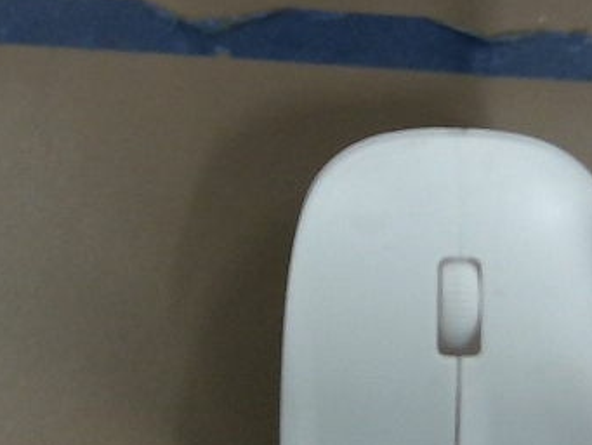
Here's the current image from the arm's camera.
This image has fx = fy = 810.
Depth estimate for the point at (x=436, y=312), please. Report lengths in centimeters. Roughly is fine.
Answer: 13
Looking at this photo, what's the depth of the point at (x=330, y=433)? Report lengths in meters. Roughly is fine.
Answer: 0.14
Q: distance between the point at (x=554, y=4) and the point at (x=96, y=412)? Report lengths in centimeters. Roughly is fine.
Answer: 12
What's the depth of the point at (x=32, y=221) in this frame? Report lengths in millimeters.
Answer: 163
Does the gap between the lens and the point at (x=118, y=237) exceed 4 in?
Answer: Yes.
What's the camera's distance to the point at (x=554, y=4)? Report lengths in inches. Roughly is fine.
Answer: 6
